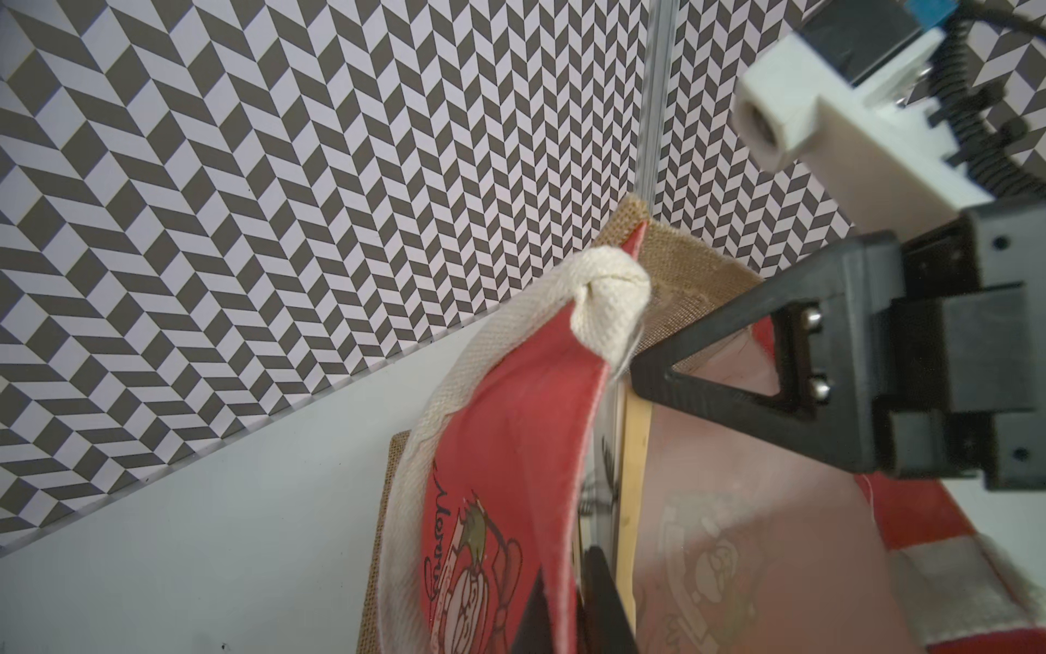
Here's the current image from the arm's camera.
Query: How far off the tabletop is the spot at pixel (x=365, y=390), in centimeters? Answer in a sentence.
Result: It's 0.0 centimeters up.
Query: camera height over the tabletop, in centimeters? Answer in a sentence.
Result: The camera is at 34.2 centimeters.
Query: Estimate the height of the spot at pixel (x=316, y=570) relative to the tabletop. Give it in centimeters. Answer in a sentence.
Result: It's 0.0 centimeters up.
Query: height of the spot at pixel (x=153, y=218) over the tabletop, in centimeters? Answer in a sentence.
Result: Its height is 23.0 centimeters.
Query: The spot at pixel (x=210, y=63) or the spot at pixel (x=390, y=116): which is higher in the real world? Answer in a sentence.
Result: It's the spot at pixel (x=210, y=63).
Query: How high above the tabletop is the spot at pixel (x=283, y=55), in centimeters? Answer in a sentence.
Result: It's 32.9 centimeters up.
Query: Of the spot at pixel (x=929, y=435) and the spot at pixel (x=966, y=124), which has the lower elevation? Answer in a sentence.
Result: It's the spot at pixel (x=929, y=435).
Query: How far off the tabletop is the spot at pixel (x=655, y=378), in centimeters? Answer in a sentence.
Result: It's 24.0 centimeters up.
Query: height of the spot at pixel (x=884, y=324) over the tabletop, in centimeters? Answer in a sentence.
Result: Its height is 27.4 centimeters.
